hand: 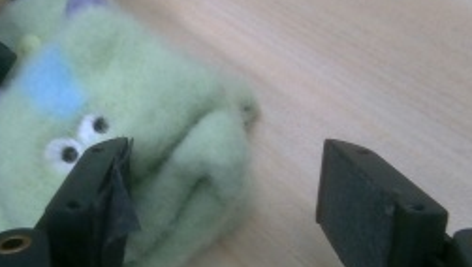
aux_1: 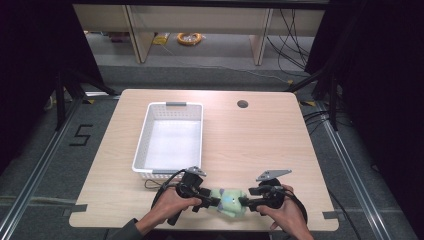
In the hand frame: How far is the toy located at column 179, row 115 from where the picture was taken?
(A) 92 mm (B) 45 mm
A
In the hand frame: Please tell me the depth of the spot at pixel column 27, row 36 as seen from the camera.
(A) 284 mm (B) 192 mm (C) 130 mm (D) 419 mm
C
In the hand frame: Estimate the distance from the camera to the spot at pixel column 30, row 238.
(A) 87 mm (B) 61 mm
B
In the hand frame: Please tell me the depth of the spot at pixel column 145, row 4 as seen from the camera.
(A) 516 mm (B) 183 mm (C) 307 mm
B
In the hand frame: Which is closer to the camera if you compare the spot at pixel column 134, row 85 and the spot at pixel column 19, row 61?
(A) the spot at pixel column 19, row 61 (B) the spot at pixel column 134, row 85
B
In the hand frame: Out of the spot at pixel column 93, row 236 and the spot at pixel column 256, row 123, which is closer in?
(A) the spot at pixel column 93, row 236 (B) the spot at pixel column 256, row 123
A
